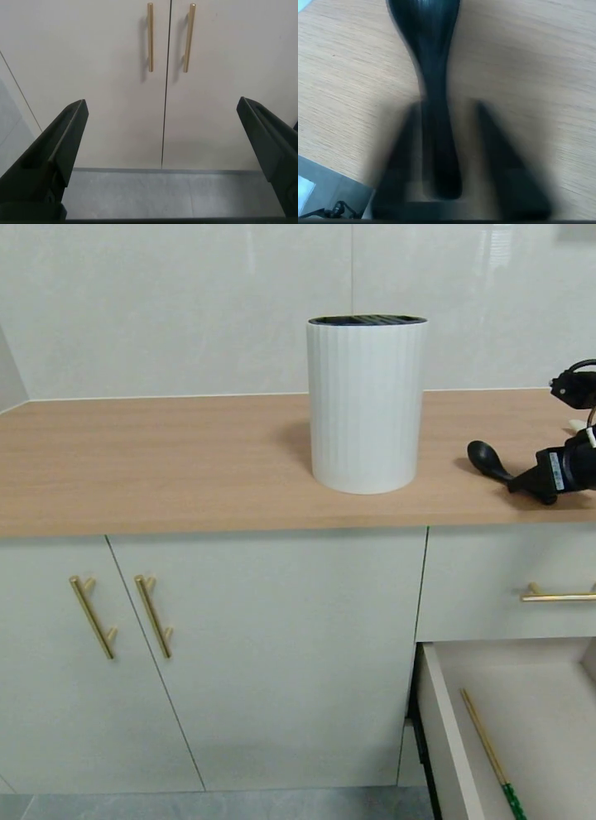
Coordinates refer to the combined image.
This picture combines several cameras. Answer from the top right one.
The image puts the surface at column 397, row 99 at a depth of 0.131 metres.
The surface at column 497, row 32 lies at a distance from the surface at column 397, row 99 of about 0.079 metres.
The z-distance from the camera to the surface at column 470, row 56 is 0.133 metres.
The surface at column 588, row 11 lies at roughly 0.136 metres from the camera.
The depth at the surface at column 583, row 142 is 0.125 metres.
